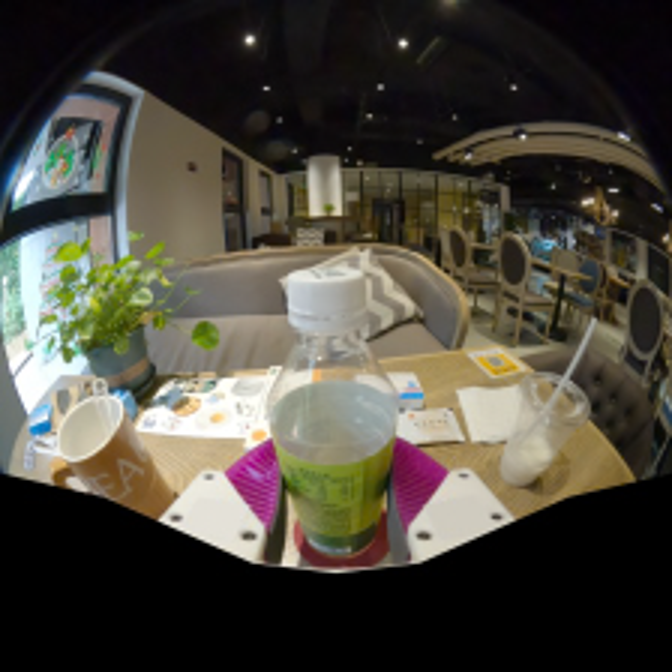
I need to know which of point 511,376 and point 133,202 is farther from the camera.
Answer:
point 133,202
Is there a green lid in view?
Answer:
no
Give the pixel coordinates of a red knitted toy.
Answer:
The camera can't see the red knitted toy from here.
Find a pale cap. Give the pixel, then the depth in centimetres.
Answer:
328,298, 8 cm
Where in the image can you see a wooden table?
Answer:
481,451
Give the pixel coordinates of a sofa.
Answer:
241,313
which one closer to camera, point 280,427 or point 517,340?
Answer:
point 280,427
